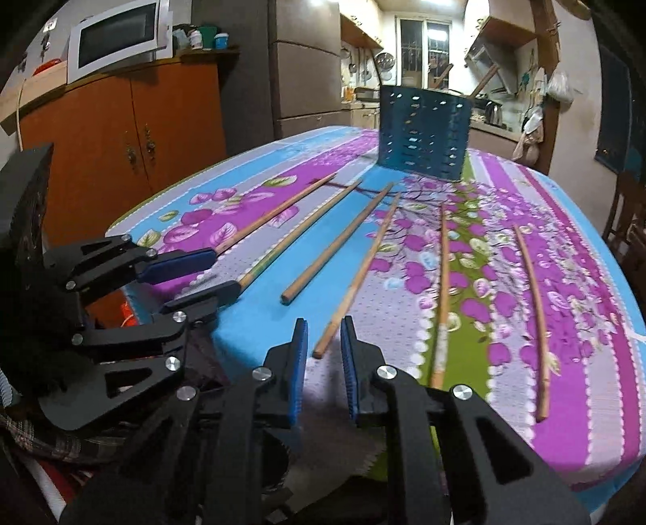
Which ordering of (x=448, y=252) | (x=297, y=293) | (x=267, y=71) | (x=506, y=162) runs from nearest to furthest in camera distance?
(x=297, y=293), (x=448, y=252), (x=506, y=162), (x=267, y=71)

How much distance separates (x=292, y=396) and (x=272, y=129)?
1.060 meters

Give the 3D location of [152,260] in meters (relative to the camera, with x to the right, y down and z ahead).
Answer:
(-0.112, -0.004, 0.133)

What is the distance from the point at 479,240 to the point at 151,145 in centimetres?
94.7

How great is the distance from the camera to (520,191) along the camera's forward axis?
0.341 m

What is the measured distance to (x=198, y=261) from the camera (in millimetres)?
160

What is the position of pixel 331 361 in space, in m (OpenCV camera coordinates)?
(0.004, 0.051, 0.128)

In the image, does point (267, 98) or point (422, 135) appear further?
point (267, 98)

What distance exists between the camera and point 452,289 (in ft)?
0.543

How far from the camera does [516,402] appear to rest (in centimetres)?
9.3

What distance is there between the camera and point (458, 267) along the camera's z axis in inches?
7.24

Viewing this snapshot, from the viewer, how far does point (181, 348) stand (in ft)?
0.311

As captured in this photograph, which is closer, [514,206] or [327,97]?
[514,206]

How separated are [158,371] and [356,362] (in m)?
0.082

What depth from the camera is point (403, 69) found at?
2537mm

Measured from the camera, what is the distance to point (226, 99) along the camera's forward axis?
896mm

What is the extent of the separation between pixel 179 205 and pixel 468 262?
36.2 centimetres

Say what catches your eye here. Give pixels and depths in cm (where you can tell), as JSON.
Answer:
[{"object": "blue perforated utensil holder", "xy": [423, 133], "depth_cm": 31.1}, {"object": "microwave", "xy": [117, 36]}, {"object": "orange cabinet", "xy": [121, 133]}]
